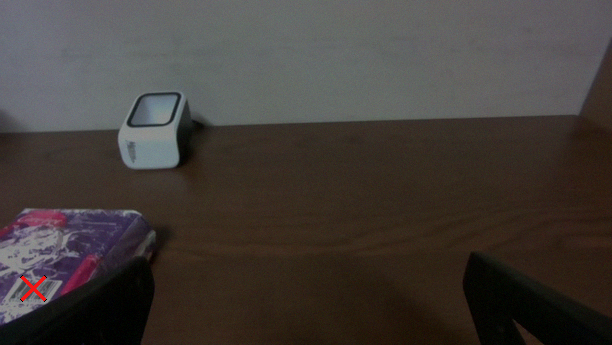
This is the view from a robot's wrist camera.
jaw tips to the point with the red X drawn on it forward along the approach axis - 9.7 cm
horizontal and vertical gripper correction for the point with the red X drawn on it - 19.9 cm left and 10.1 cm down
